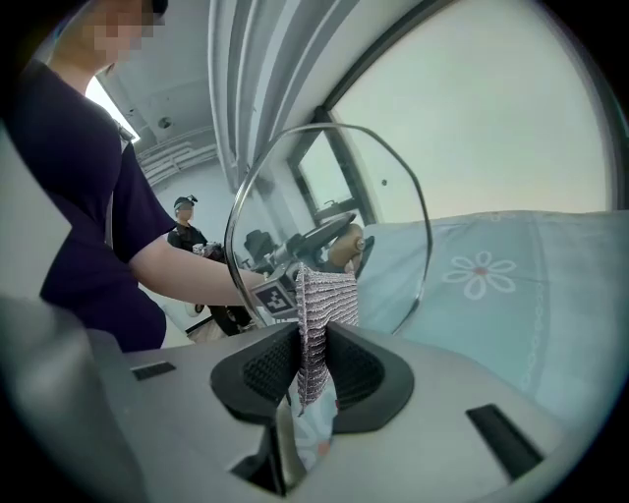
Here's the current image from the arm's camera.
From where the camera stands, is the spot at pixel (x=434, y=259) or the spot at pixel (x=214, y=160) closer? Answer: The spot at pixel (x=434, y=259)
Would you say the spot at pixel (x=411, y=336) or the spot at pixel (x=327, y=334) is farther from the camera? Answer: The spot at pixel (x=411, y=336)
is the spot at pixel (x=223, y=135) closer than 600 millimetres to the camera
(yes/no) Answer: No
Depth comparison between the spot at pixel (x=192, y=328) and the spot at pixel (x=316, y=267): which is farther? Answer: The spot at pixel (x=192, y=328)
